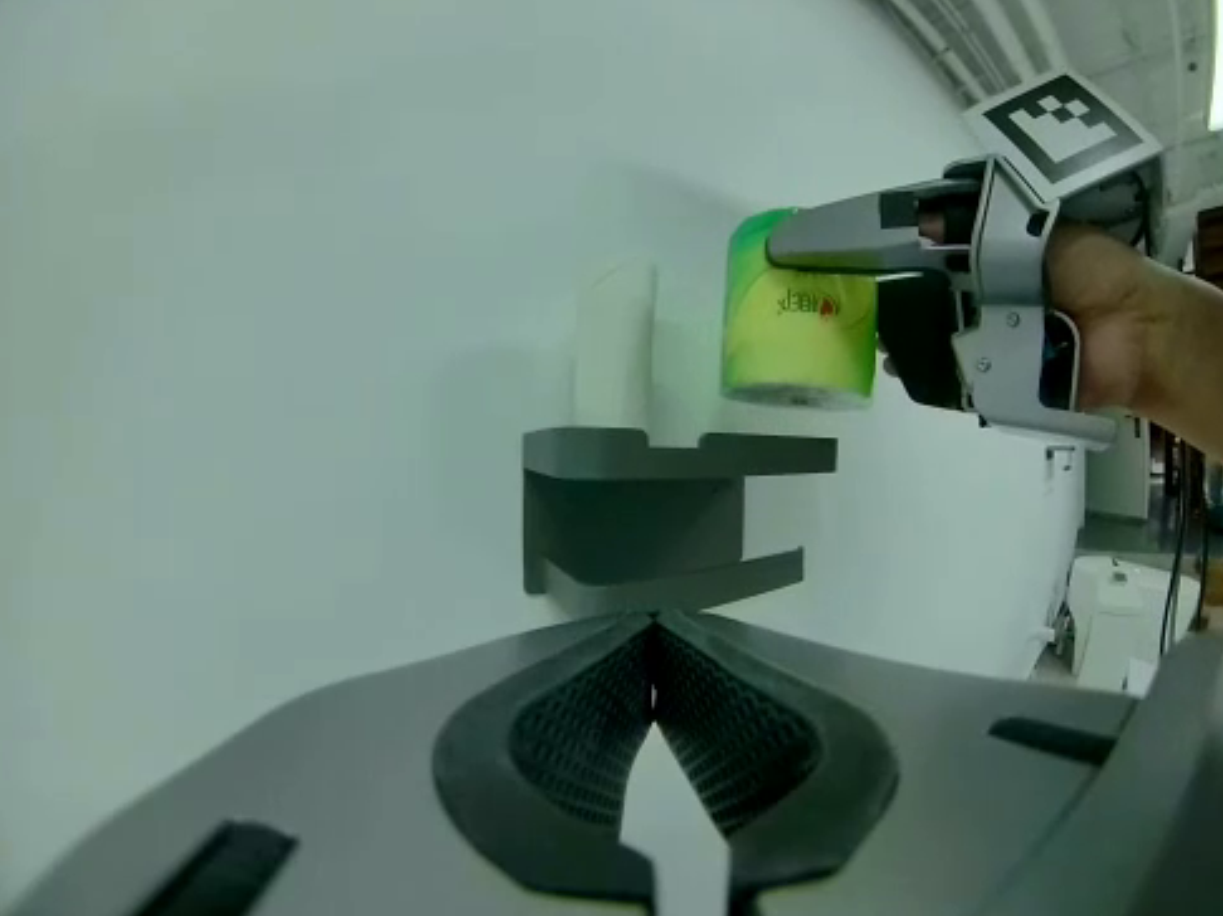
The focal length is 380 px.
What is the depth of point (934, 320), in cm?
17.6
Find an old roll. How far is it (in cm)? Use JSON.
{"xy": [615, 351], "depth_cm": 17.7}
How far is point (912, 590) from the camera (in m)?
0.412
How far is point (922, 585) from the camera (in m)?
0.424
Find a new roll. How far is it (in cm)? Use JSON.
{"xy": [798, 313], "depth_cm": 17.7}
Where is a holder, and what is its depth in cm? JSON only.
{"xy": [660, 507], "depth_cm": 25.2}
